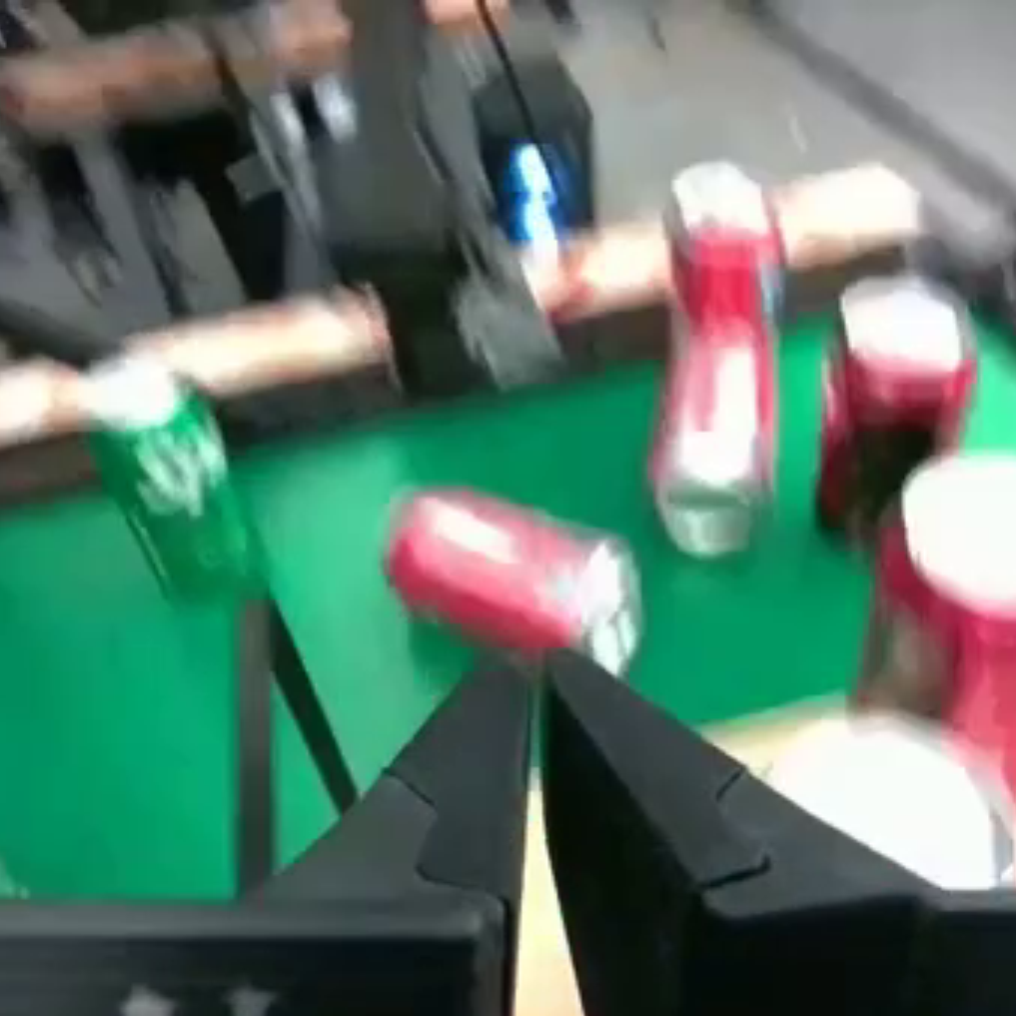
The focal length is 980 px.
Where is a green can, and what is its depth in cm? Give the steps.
Location: (157, 436)
Edge pixels: (128, 360), (207, 590)
Span in the image = √((207 - 128)² + (590 - 360)²) = 243 px
Actual span ≈ 13.3 cm
Distance = focal length · actual span / span in the image = 980 · 13.3 / 243 = 53.6 cm
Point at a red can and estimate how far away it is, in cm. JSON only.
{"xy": [990, 558], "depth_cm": 27.8}
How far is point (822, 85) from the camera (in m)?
3.033
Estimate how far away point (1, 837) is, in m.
0.461
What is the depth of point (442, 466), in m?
0.616
